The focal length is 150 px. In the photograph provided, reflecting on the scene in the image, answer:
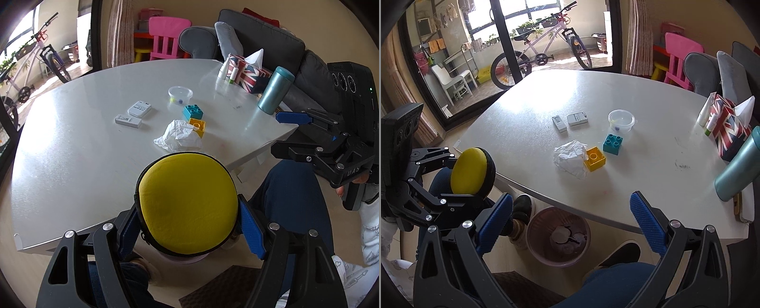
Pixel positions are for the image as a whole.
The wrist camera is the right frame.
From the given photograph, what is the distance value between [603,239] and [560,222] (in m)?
0.208

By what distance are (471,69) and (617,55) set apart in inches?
102.66

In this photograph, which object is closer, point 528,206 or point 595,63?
point 528,206

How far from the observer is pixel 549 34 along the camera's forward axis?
1.210 meters

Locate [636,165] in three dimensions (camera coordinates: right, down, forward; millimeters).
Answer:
(122, 22, 253)

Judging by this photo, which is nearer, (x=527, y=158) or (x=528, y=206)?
(x=527, y=158)

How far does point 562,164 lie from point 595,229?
1.592ft

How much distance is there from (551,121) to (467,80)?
277.1 centimetres

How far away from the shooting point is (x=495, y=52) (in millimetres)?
2051

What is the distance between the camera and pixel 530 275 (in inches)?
18.54

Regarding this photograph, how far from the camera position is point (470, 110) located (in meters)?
1.330

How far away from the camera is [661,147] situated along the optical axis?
0.267m

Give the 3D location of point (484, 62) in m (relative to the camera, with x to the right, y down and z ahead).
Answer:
(-1.744, -1.823, 2.126)

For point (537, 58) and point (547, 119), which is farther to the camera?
point (537, 58)

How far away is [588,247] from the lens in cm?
37.1

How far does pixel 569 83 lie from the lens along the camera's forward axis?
49.3 centimetres

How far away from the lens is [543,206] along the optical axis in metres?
0.693
